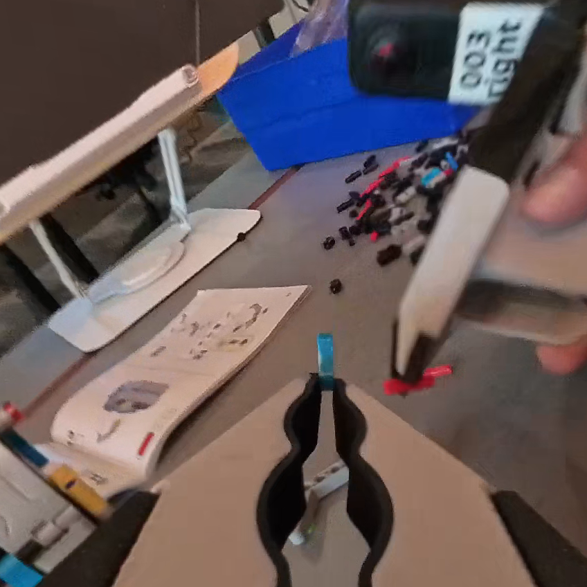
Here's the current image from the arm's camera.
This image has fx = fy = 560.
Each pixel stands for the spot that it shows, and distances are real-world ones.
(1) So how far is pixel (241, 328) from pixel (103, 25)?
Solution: 26.9 centimetres
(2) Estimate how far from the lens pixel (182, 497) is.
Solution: 8.9 centimetres
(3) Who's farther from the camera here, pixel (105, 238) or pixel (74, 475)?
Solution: pixel (105, 238)
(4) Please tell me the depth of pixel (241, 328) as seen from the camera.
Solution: 41.8 centimetres
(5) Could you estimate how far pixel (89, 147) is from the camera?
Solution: 47.9 centimetres
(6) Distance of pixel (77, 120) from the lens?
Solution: 49.5 centimetres
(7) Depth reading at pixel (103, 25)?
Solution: 51.9 centimetres
